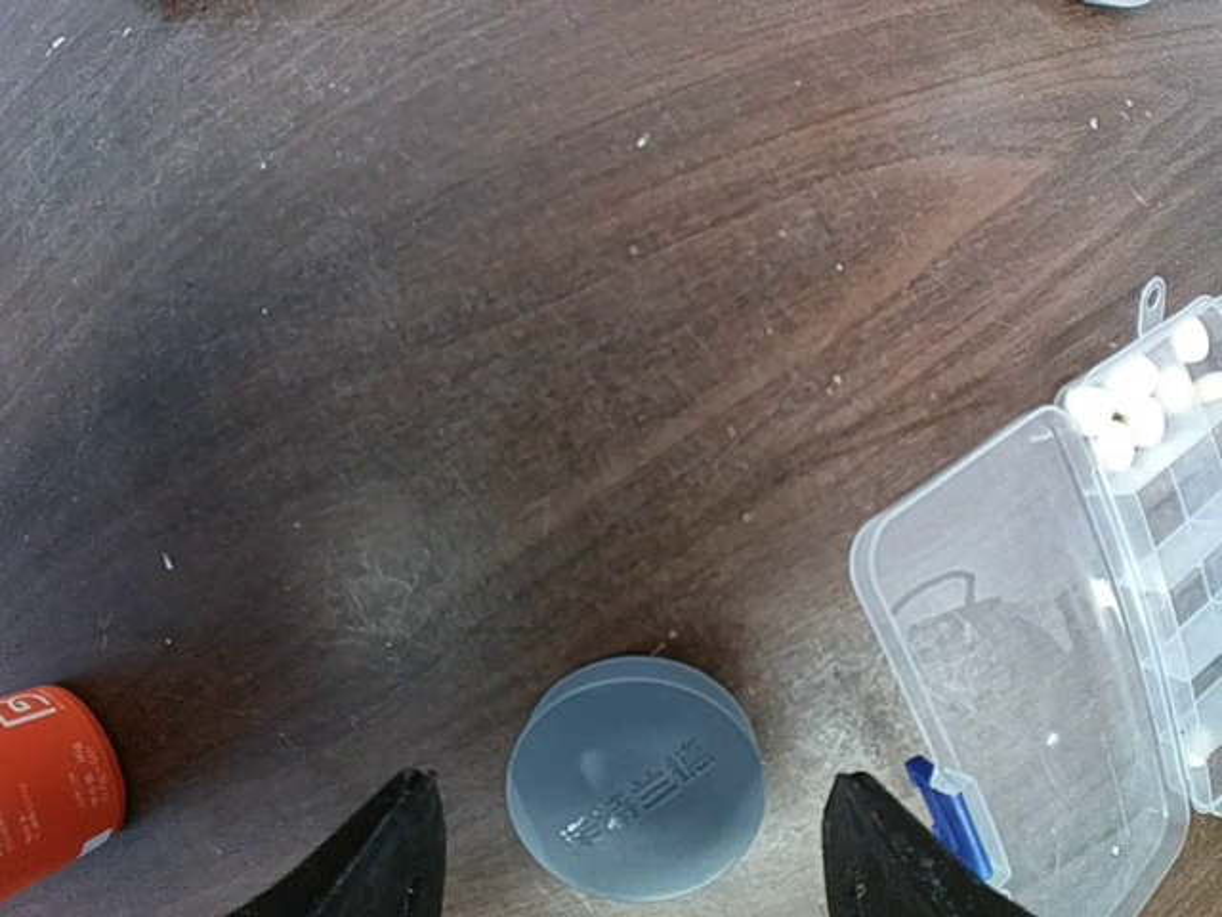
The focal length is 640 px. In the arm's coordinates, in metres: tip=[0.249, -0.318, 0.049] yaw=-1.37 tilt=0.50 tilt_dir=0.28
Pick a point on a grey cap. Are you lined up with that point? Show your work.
Grey cap: at (638, 791)
Where the gripper would land: (639, 767)
Gap right in the image ≈ 0.000 m
Gap up in the image ≈ -0.006 m
Image right, in the arm's axes = (cos(yaw), sin(yaw)) = (cos(-1.37), sin(-1.37)) = (0.199, -0.980)
Image up, in the arm's axes = (-sin(yaw), cos(yaw)) = (0.980, 0.199)
Move = gap right × image right + gap up × image up = 0.000 × (0.199, -0.980) + (-0.006) × (0.980, 0.199) = (-0.006, -0.001) m
Goal = tip + move = (0.249, -0.318) + (-0.006, -0.001) = (0.243, -0.319) m
Distance to move = √((-0.006)² + (-0.001)²) = 0.006 m
Lined up (within 0.02 m)? 0.006 < 0.02, so yes
